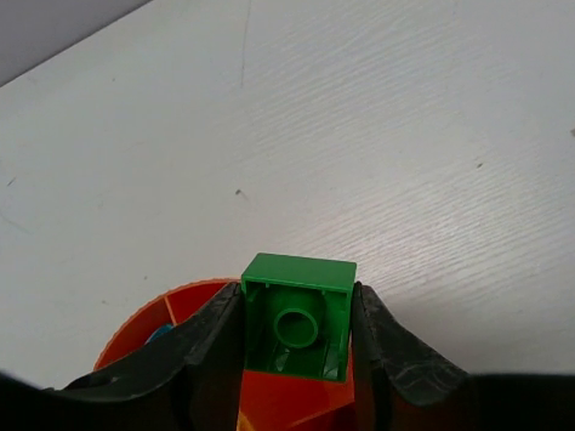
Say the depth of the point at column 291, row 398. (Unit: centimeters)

The camera is 19.3 cm from the point at column 291, row 398.

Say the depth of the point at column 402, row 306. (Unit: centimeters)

I'd say 27.5 cm.

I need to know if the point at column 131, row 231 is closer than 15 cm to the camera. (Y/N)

N

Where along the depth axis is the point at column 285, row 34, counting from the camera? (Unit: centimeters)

About 32.9 cm.

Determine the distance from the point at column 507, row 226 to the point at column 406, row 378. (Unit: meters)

Looks like 0.218 m.

